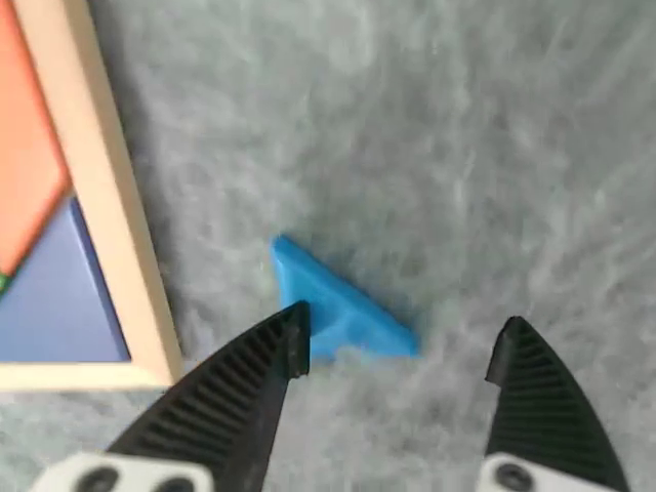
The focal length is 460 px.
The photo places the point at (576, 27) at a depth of 9 cm.
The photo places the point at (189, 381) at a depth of 10 cm.
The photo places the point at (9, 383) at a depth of 13 cm.
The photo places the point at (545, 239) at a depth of 11 cm.
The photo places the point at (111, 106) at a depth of 10 cm.
